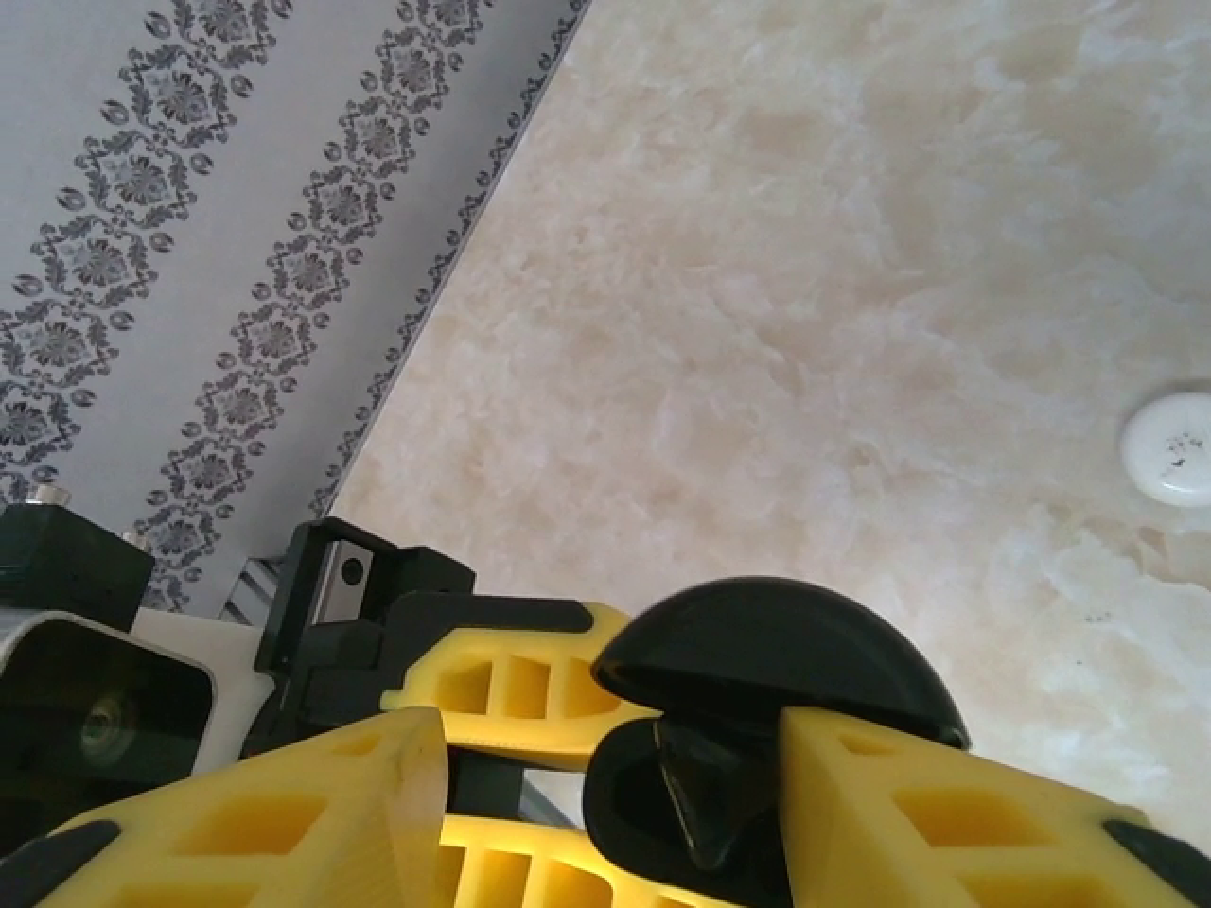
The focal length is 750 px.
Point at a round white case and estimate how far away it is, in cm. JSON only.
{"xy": [1175, 447], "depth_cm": 31.0}
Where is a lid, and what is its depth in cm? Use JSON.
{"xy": [767, 651], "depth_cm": 9.1}
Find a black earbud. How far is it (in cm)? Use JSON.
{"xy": [710, 803], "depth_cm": 9.7}
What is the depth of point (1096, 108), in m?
0.38
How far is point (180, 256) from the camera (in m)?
0.52
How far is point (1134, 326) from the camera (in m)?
0.35
